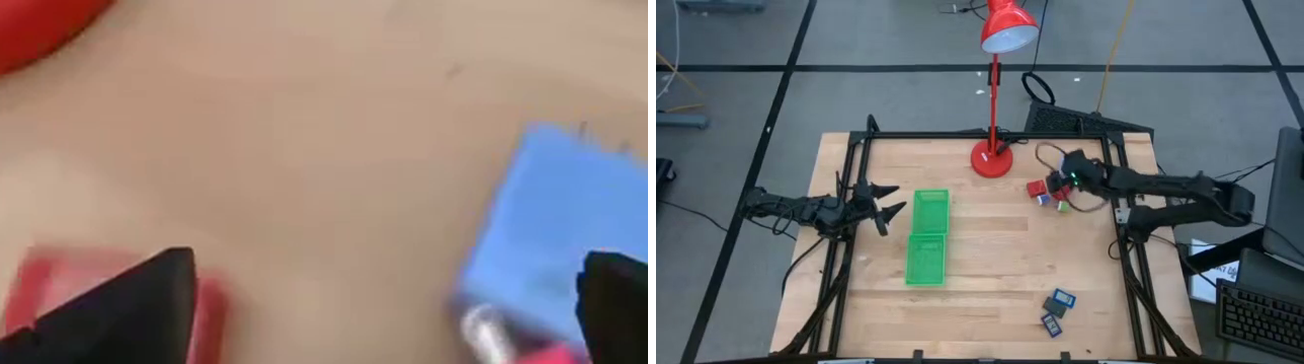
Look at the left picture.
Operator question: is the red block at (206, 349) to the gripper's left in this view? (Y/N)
Y
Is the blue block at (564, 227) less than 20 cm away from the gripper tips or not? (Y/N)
Y
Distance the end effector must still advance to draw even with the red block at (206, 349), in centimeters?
5.6
